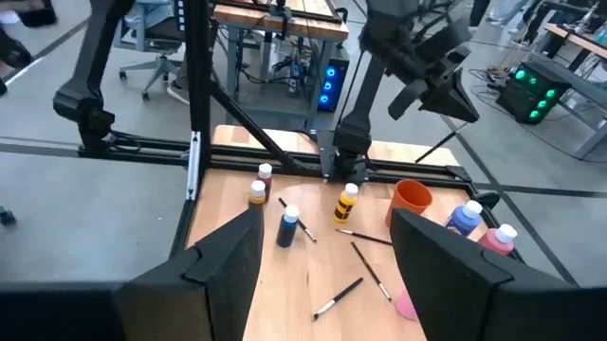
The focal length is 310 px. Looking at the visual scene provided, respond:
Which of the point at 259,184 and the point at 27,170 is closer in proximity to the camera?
the point at 259,184

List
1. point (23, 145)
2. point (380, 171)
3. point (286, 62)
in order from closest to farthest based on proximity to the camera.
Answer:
point (380, 171) → point (23, 145) → point (286, 62)

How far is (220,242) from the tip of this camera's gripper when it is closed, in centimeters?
4.5

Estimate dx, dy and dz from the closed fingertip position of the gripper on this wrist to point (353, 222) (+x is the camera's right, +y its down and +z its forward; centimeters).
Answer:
(10.8, 10.7, 60.7)

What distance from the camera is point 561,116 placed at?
3.520m

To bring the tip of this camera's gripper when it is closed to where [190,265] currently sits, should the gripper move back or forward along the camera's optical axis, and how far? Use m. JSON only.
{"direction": "back", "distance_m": 0.045}

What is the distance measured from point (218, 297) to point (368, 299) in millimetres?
579

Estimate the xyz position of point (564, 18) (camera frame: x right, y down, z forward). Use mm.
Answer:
(2737, -1562, 3184)

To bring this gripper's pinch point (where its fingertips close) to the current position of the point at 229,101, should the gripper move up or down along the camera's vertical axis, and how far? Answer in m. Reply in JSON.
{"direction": "up", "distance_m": 0.160}

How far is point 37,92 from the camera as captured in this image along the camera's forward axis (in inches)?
87.86

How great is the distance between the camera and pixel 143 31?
83.17 inches

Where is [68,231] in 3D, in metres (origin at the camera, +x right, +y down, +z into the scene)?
(-1.125, 0.305, 1.469)

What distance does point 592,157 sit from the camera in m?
2.940

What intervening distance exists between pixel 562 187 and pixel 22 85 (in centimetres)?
429.0

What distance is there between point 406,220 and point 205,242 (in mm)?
58

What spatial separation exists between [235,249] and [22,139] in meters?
2.471

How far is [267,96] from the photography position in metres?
2.314

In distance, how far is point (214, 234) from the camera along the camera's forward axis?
0.266 ft

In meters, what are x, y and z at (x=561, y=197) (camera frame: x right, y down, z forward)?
(2.041, 0.230, 2.396)

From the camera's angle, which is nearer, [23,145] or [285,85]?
[23,145]

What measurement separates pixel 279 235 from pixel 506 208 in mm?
2172

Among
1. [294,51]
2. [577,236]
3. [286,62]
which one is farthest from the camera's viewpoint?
[294,51]

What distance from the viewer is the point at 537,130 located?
3.196 metres

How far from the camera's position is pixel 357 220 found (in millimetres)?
722

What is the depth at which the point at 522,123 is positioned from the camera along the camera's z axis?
3.265m

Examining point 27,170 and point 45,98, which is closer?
point 27,170

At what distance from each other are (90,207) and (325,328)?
1.559m
